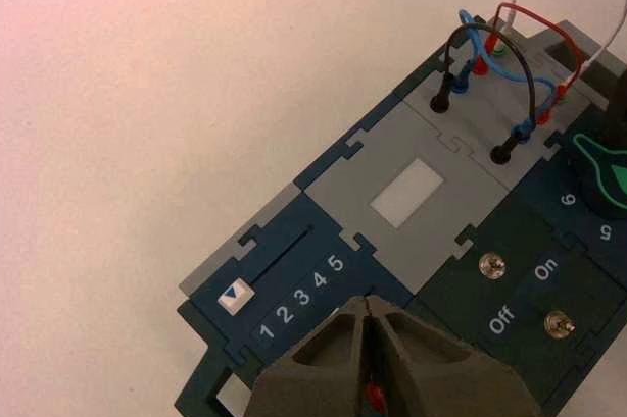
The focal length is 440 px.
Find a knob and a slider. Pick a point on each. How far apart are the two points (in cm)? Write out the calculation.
Knob: pixel (626, 180), depth ≈ 28.5 cm
Slider: pixel (236, 296), depth ≈ 27.2 cm
Gap in the image plane ≈ 26.0 cm
Depth gap = 28.5 - 27.2 = 1.3 cm
Distance = sqrt(gap in the image plane^2 + depth gap^2) = sqrt(26.0^2 + 1.3^2) = 26.0 cm
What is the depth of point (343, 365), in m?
0.09
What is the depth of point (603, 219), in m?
0.30
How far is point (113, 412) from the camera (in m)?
0.34
